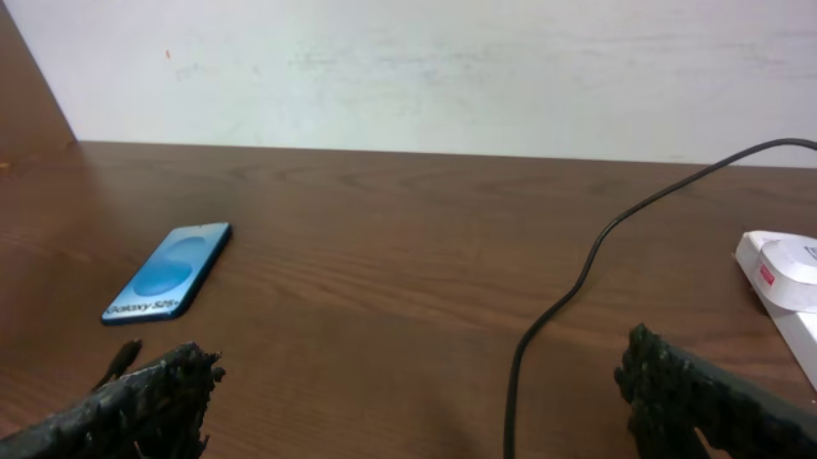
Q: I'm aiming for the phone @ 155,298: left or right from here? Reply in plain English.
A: Hmm, left.
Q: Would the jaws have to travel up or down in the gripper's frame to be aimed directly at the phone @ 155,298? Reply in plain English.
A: It's down in the gripper's frame.
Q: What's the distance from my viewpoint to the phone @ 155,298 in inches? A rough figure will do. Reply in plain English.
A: That's 15 in.
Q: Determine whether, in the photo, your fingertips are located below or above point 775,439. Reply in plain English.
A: The fingertips appear above point 775,439 in the photo.
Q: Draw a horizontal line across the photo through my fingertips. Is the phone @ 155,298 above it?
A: Yes.
